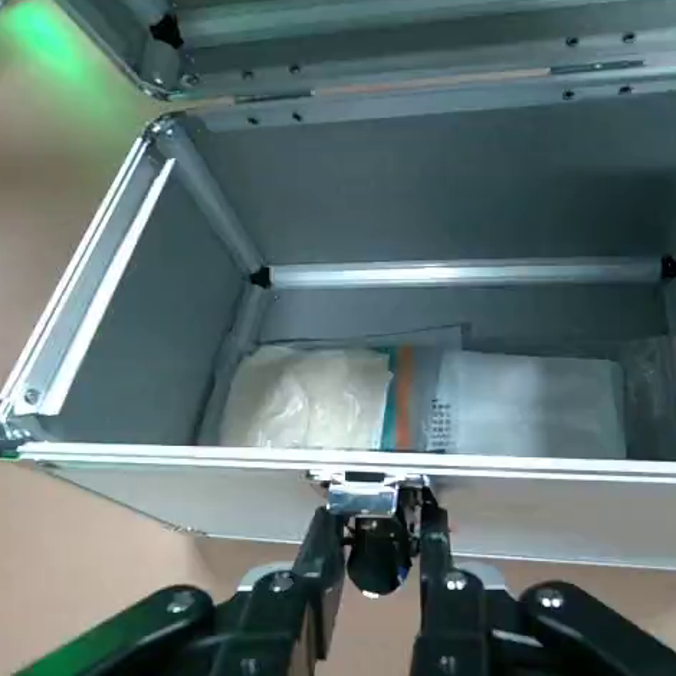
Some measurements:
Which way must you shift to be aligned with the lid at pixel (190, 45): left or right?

left

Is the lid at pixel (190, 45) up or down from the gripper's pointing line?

up

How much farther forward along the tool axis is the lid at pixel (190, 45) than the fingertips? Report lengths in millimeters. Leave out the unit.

104

